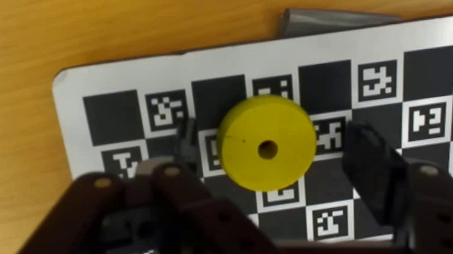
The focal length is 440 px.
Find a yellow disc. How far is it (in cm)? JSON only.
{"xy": [250, 121], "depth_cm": 15.7}
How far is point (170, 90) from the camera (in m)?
0.161
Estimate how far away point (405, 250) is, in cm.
9.4
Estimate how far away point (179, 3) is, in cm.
17.3
